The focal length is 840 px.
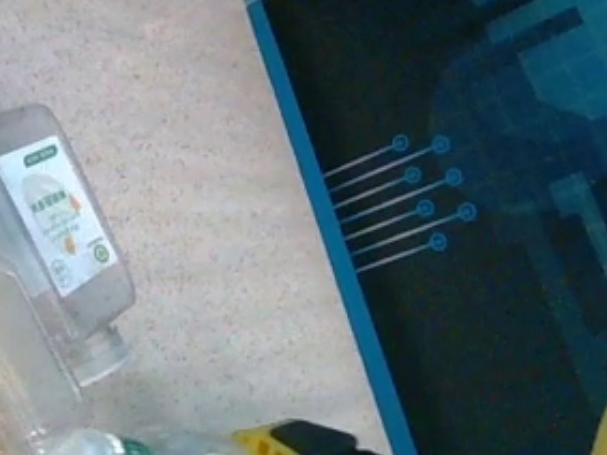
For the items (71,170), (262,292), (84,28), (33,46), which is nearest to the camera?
(71,170)

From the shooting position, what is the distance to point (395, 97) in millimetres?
904

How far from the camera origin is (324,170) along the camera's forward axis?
3.094ft

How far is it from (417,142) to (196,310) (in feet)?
1.153

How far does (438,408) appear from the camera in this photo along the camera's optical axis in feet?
2.897

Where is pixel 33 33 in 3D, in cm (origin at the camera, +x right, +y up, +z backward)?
(-20.0, 14.3, -58.8)

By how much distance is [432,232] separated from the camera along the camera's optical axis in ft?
2.907

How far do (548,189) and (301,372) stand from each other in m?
0.295

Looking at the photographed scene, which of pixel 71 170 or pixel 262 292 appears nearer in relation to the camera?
pixel 71 170

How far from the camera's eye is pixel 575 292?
2.702ft

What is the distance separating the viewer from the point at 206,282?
67.1cm

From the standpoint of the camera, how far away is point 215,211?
0.718m

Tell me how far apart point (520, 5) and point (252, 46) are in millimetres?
272

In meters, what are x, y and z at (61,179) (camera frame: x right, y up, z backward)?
(-0.145, 0.028, -0.486)

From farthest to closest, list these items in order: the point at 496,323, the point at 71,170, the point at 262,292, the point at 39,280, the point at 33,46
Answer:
the point at 496,323, the point at 262,292, the point at 33,46, the point at 71,170, the point at 39,280

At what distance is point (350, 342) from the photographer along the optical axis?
842mm

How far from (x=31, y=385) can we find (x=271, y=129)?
49.1 centimetres

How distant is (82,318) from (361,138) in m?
0.515

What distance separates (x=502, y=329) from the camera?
85.4cm

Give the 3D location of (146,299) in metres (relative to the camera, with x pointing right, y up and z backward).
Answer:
(-0.113, -0.051, -0.601)

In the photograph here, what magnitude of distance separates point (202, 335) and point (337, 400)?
7.41 inches

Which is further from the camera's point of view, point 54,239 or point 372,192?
point 372,192

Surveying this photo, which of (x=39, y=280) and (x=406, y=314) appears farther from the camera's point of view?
(x=406, y=314)
